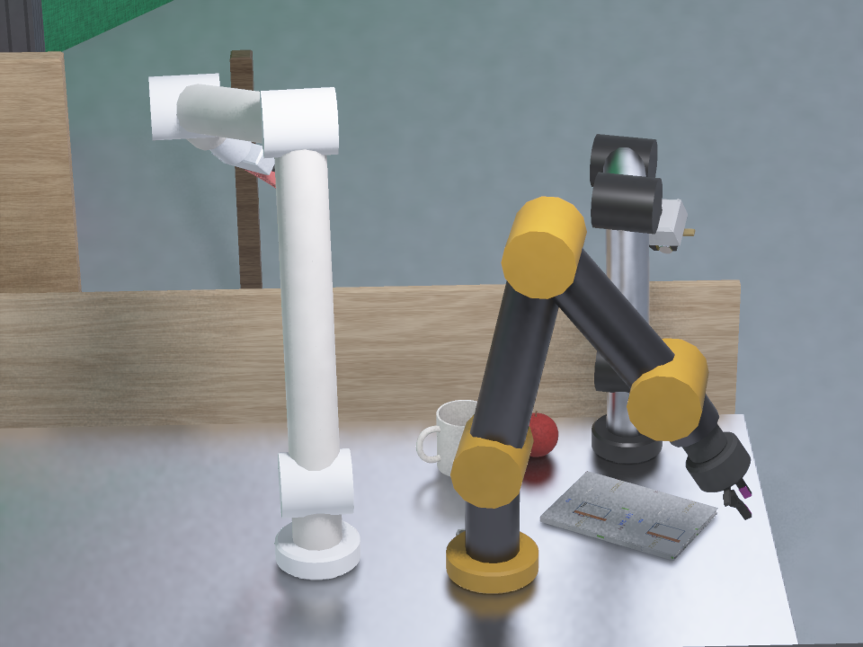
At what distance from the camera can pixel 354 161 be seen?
22.852ft

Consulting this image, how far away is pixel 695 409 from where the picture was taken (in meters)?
3.710

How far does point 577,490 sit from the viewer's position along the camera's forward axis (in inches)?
163.04

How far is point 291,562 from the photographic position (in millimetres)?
3947

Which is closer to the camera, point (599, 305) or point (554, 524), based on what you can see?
point (599, 305)

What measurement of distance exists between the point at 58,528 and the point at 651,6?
4.123 metres

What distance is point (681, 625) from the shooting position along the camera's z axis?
3842mm

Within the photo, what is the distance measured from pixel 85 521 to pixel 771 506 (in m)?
1.831

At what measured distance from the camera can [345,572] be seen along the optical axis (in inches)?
155.92

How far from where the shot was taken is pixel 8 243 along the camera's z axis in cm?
484.1

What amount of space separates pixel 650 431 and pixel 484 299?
0.761 m

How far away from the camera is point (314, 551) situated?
3953 millimetres

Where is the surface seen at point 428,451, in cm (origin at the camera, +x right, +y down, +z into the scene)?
(-0.5, 19.3, 426.3)

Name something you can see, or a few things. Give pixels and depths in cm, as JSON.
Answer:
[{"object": "book", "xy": [629, 515], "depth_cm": 407.8}]

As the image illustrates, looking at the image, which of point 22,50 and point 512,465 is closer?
point 512,465

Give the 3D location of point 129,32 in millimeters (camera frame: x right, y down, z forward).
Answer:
(-825, -793, 7730)

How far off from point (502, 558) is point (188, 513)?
19.41 inches

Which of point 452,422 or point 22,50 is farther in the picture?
point 22,50
